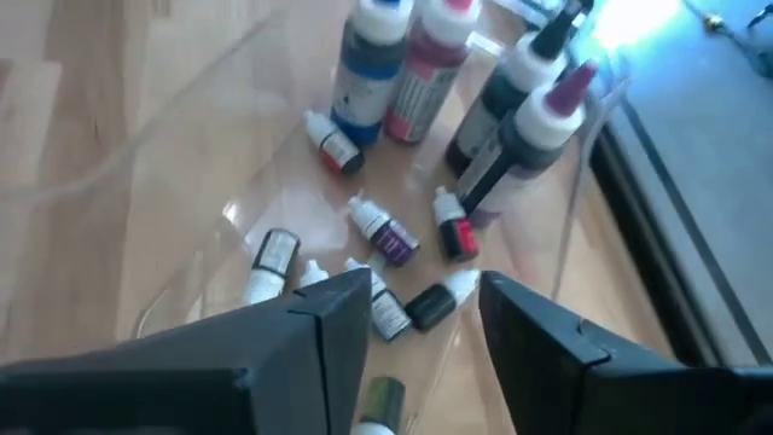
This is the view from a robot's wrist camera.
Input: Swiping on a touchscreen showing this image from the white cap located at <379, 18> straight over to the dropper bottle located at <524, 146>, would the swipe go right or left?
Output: right
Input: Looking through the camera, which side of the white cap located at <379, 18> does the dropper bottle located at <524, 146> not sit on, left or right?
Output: left
